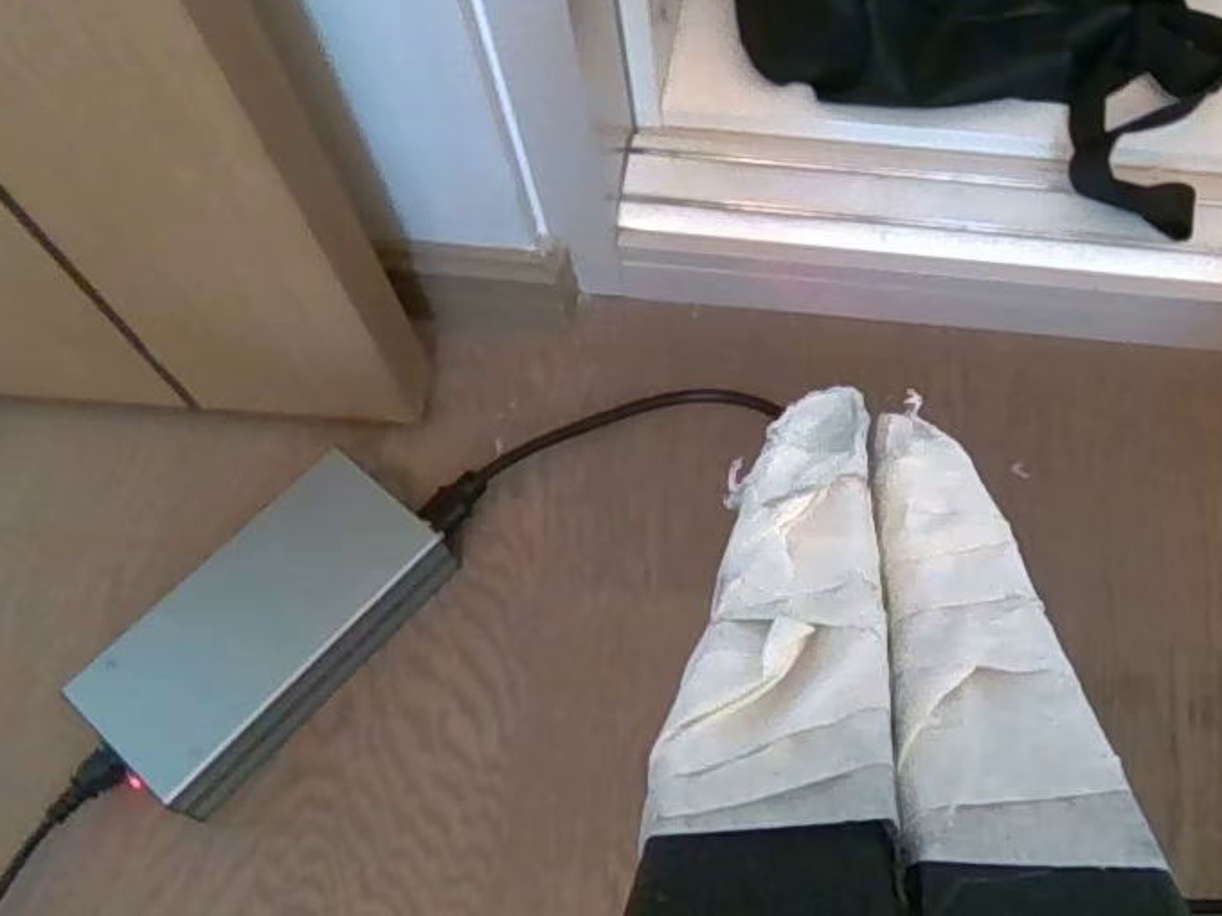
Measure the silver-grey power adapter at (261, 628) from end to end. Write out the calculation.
True span ≈ 21.8 cm
Opposite edges: (124, 762), (395, 499)
Span in the image = sqrt((395 - 124)^2 + (762 - 499)^2) = 378 px
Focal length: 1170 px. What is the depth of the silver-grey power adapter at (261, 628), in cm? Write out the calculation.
Distance = focal length * true span / span in the image = 1170 * 21.8 / 378 = 67.5 cm
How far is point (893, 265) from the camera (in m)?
0.82
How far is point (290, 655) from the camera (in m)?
0.70
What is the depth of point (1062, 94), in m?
0.82
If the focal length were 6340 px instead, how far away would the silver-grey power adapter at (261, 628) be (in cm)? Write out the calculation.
Distance = focal length * true span / span in the image = 6340 * 21.8 / 378 = 365.6 cm
